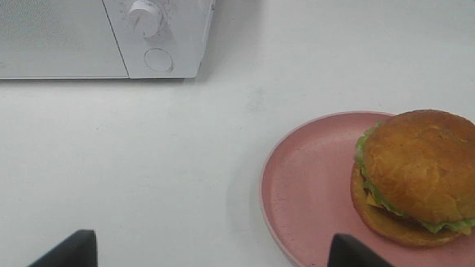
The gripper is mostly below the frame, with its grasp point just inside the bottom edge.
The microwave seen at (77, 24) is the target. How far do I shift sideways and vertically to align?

Left: 15.3 centimeters and up: 4.5 centimeters

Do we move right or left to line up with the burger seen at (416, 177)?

Right

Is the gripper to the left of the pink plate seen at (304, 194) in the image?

Yes

